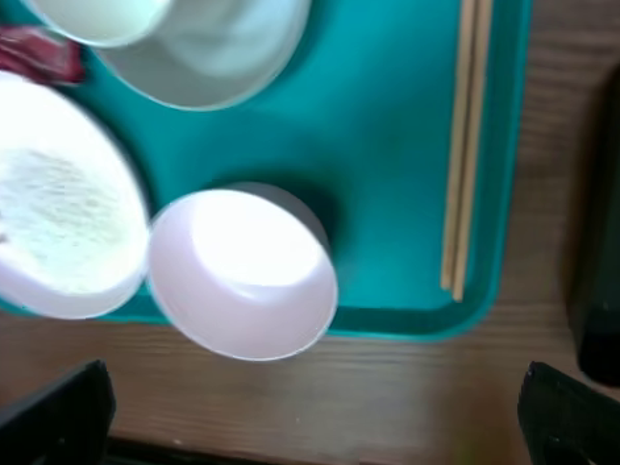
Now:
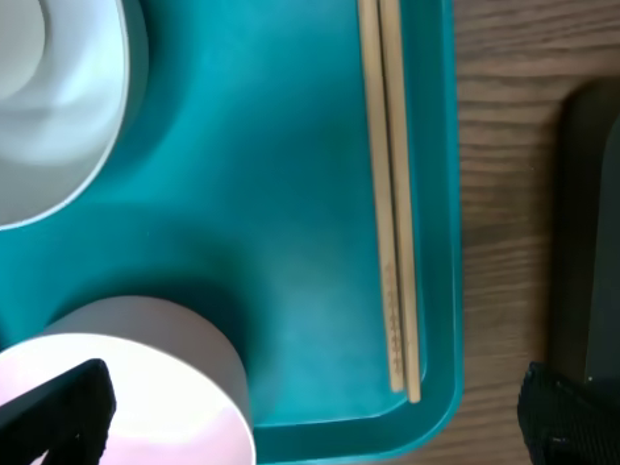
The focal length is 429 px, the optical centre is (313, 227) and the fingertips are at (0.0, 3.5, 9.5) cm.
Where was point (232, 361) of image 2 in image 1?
[327, 238]
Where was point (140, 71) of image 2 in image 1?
[302, 19]
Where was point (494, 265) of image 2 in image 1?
[539, 197]
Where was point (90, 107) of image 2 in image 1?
[256, 38]
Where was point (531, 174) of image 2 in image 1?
[578, 127]
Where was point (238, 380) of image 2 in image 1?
[330, 251]
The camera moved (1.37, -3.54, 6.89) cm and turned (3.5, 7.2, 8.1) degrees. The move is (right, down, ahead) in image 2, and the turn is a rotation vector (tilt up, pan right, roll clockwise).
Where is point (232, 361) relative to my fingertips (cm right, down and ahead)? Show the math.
In image 1: (327, 238)
Lens distortion: small
With the camera's turn undone = (327, 238) rotated by (-3.5, -7.2, -8.1) degrees = (276, 266)
Disparity in y = 266 - 361 = -95 px
Pixels from centre = 266 - 227 = 39 px
Depth = (focal length · move down - pixels from centre · move ahead) / disparity = (429 · (-3.54) - 39 · 6.89) / (-95) = (-1518.66 - 268.71) / (-95) = -1787.37 / (-95) = 18.8 cm
Right of the camera = (x - centre x) · depth / focal length = (232 - 313) · 18.8 / 429 = -3.5 cm
Down from the camera = (y - centre y) · depth / focal length = (361 - 227) · 18.8 / 429 = 5.9 cm
From the fingertips = (right, down, depth) - fingertips = (-3.5, 5.9, 18.8) - (0.0, 3.5, 9.5) = (-3.5, 2.4, 9.3) cm
Between the fingers? no
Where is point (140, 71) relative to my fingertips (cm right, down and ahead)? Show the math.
In image 1: (302, 19)
Lens distortion: small
With the camera's turn undone = (302, 19) rotated by (-3.5, -7.2, -8.1) degrees = (222, 55)
Disparity in x = 222 - 140 = 82 px
Pixels from centre = 222 - 313 = -91 px
Depth = (focal length · move right - pixels from centre · move ahead) / disparity = (429 · 1.37 - (-91) · 6.89) / 82 = (587.73 - (-626.99)) / 82 = 1214.72 / 82 = 14.8 cm
Right of the camera = (x - centre x) · depth / focal length = (140 - 313) · 14.8 / 429 = -6.0 cm
Down from the camera = (y - centre y) · depth / focal length = (71 - 227) · 14.8 / 429 = -5.4 cm
From the fingertips = (right, down, depth) - fingertips = (-6.0, -5.4, 14.8) - (0.0, 3.5, 9.5) = (-6.0, -8.9, 5.3) cm
Between the fingers? no
